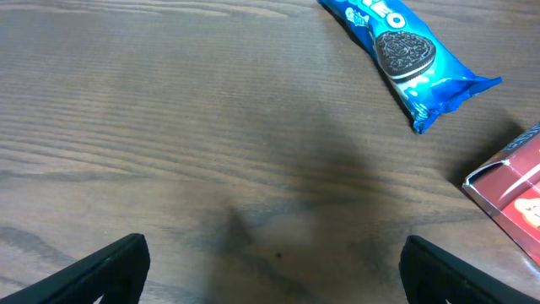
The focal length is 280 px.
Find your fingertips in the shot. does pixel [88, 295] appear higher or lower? Lower.
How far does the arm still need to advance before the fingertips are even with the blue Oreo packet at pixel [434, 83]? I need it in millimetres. About 113 millimetres.
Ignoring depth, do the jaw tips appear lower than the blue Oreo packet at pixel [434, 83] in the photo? Yes.
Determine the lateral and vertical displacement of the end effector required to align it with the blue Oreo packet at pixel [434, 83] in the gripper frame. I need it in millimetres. Right 109 millimetres / up 34 millimetres.
